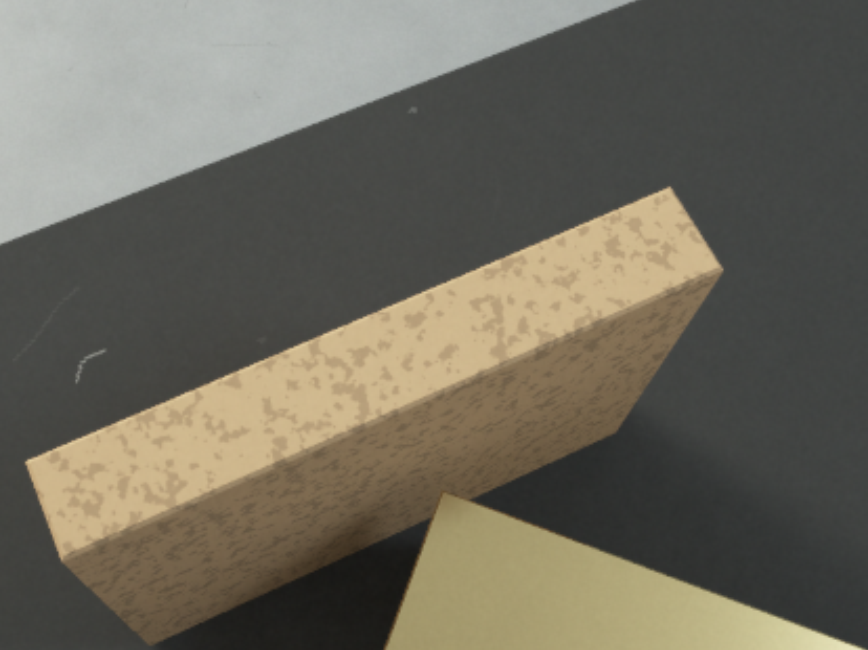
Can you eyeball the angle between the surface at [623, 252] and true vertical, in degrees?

About 90°.

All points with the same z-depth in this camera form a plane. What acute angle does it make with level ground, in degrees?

About 22°.

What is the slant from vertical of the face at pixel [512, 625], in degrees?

About 90°.

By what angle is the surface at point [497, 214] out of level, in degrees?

About 0°.

